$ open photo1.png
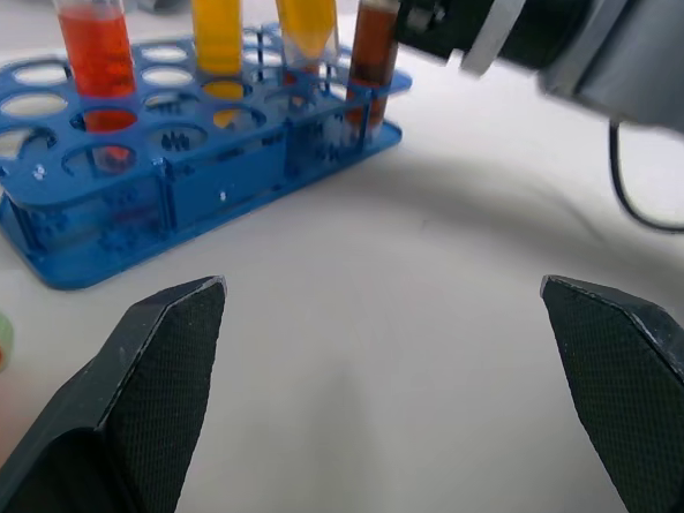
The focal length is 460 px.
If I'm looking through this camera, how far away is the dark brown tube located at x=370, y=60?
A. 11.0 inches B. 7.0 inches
A
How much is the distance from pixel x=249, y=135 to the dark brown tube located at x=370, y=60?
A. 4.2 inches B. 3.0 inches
A
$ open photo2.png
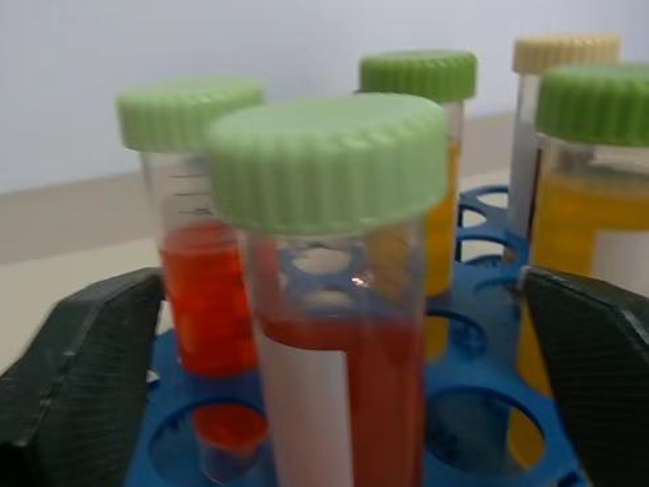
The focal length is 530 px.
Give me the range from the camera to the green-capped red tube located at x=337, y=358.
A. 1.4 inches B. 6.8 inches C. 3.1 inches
C
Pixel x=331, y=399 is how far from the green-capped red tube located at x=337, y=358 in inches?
0.3 inches
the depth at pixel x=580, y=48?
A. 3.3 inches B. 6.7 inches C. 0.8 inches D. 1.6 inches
B
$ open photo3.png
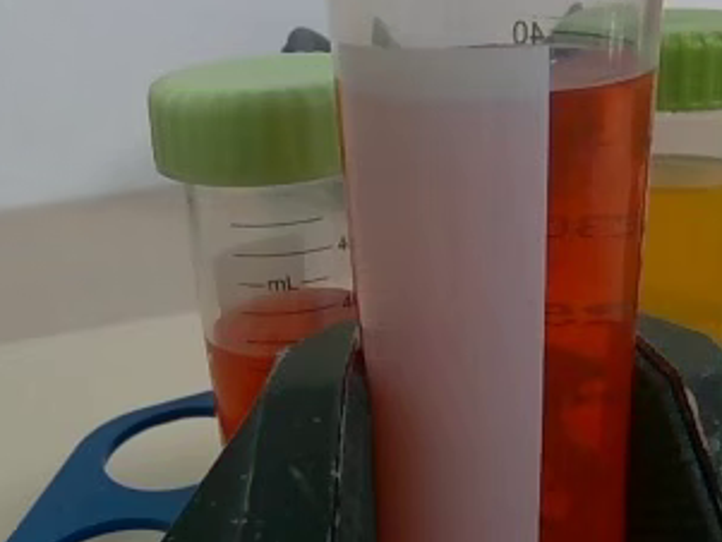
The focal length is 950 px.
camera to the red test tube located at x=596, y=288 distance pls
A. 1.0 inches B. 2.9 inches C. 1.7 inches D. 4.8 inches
B
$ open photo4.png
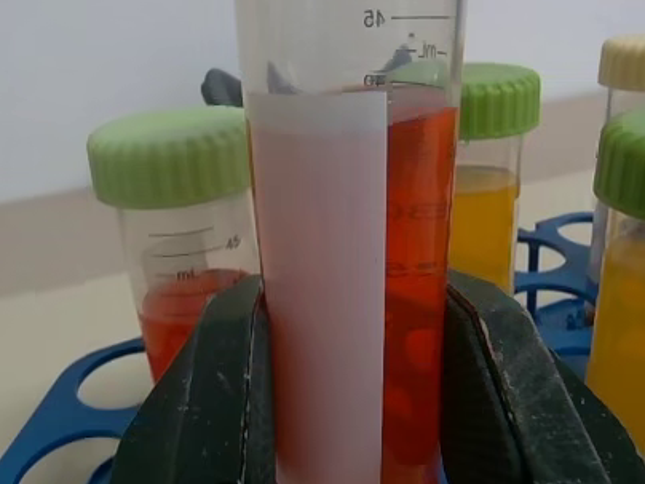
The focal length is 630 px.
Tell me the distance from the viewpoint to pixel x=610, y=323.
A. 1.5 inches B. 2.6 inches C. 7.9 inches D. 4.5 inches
D
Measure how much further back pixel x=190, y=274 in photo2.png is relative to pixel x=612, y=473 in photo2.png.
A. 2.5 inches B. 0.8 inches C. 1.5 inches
A
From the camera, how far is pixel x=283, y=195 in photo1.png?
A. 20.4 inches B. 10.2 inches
B
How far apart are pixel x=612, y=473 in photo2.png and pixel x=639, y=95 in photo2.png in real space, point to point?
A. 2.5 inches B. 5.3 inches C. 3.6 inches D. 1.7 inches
A
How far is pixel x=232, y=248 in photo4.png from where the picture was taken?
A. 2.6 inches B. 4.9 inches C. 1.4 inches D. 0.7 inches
B
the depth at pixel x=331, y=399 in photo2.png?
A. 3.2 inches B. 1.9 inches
A
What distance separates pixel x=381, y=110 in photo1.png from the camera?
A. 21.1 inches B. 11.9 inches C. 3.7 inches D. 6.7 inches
B
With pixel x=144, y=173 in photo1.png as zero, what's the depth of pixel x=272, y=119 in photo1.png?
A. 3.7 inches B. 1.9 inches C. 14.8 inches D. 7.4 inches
B
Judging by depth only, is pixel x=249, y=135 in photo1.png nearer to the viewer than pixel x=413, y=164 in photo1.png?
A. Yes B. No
A
